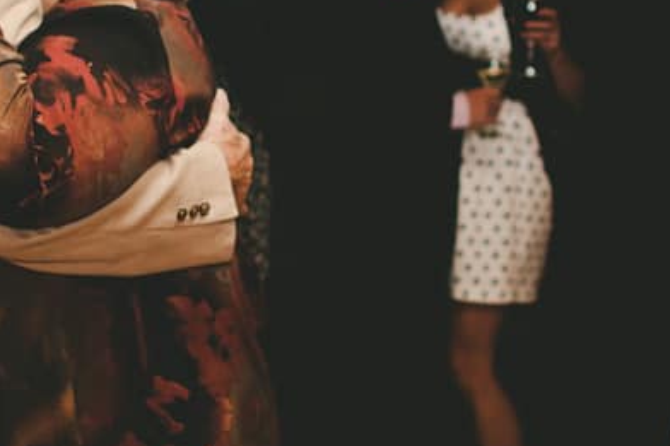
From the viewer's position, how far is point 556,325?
15.7 feet

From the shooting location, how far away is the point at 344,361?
4002 millimetres

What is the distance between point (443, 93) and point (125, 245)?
2092mm

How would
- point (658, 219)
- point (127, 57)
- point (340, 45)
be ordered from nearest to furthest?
point (127, 57) → point (658, 219) → point (340, 45)

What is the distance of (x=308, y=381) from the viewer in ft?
14.4

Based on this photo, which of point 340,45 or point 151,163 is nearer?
point 151,163

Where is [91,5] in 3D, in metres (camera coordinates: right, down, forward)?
(-0.27, -0.24, 1.77)

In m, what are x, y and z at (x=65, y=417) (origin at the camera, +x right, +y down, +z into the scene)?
(-0.29, 0.21, 1.76)

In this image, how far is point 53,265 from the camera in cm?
174

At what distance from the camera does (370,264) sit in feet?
12.8

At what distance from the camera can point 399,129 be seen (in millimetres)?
3791

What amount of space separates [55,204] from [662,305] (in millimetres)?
1659

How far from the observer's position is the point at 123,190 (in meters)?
1.72

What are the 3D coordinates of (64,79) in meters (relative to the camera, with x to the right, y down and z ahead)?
(-0.28, -0.15, 1.66)

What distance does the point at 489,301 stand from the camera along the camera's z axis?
3.84 meters

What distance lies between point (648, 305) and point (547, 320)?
1.70 m

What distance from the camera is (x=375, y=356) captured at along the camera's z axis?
3994 millimetres

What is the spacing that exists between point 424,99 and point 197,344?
201 centimetres

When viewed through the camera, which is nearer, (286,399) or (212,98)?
(212,98)

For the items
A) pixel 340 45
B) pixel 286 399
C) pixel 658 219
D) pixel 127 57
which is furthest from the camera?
pixel 286 399

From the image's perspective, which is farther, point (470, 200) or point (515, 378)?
point (515, 378)

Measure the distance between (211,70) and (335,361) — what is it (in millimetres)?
2207

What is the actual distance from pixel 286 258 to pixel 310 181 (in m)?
0.32
